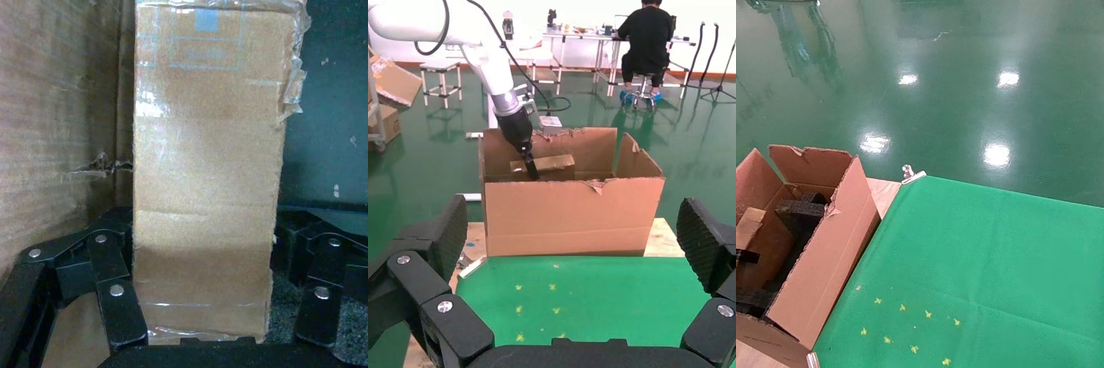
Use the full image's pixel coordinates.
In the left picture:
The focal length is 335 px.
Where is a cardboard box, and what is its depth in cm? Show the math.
Position in the image: (204, 154)
Edges: (135, 166), (280, 170)
Size in pixels = √((280 - 135)² + (170 - 166)²) = 145 px
Real size ≈ 5.4 cm
Distance from the camera = focal length × real size / size in pixels = 335 × 5.4 / 145 = 12.5 cm
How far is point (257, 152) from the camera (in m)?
0.122
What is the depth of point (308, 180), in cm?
27.8
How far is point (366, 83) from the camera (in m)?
0.262
